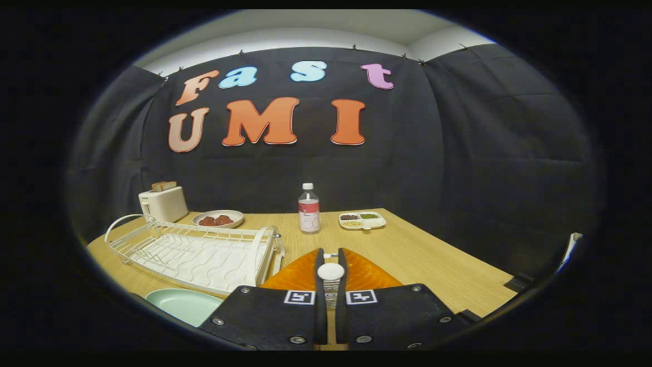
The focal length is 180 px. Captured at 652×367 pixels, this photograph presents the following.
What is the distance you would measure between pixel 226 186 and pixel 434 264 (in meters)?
0.836

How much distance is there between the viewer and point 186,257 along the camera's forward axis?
305 mm

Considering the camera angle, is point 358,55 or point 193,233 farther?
point 358,55

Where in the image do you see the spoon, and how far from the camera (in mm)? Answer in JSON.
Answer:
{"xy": [331, 271], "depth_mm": 95}

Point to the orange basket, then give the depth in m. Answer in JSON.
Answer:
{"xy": [365, 275], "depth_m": 0.092}

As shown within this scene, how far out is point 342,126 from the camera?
77.5cm

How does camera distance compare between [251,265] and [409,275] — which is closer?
[251,265]

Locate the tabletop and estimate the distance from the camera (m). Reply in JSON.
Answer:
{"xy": [420, 247], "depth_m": 0.403}

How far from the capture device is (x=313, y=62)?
0.708 meters

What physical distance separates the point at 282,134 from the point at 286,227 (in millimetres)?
445

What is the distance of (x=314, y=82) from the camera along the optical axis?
2.388 ft

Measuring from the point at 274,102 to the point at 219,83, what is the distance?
34.5 cm

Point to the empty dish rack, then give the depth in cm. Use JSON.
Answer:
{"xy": [198, 253], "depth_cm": 33.8}

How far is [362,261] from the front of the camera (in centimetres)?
11.0

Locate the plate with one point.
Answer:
[187,304]

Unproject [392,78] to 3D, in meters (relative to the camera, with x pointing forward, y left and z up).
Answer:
(0.770, -0.356, 0.643)

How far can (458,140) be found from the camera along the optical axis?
0.728m

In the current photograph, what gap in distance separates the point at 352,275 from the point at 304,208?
1.435ft

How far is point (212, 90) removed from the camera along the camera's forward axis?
2.175ft

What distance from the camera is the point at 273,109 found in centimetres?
72.4

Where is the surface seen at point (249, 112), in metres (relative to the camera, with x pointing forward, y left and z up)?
(0.711, 0.343, 0.365)

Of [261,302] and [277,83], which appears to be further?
[277,83]
